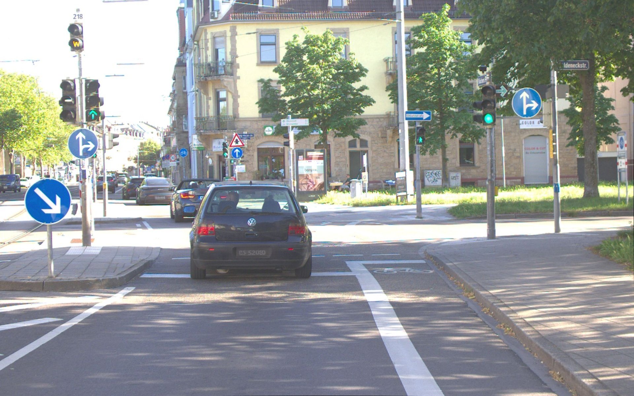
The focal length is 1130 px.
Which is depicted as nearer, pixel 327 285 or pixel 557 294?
pixel 557 294

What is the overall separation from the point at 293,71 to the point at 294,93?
139 cm

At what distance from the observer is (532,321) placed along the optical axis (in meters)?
10.8

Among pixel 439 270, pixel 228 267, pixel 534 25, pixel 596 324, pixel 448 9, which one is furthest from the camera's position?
pixel 448 9

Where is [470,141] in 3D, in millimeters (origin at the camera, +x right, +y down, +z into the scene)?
(10318, -3497, 75299)

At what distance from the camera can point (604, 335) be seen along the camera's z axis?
973 cm

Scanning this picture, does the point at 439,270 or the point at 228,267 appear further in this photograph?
the point at 439,270

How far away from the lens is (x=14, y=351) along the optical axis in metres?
9.51

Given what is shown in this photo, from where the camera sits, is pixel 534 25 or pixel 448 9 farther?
pixel 448 9

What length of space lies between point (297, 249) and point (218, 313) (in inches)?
112

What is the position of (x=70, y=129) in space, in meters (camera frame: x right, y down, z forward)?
(-4.69, -1.23, 21.70)

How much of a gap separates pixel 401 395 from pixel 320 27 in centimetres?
6740

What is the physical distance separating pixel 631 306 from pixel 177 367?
16.5 feet

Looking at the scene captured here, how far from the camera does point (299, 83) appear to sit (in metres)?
60.0

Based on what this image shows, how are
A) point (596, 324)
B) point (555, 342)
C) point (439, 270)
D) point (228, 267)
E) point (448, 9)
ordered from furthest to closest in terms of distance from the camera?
point (448, 9), point (439, 270), point (228, 267), point (596, 324), point (555, 342)

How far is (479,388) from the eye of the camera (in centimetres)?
812

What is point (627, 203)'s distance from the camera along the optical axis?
34.3 meters

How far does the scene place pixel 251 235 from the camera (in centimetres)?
1488

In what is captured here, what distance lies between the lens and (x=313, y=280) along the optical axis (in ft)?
51.1

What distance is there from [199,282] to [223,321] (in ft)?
12.9

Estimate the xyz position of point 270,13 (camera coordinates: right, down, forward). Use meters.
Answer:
(-2.90, -11.65, 73.46)

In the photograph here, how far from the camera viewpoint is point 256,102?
7389 cm

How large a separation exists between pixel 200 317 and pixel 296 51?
6317cm
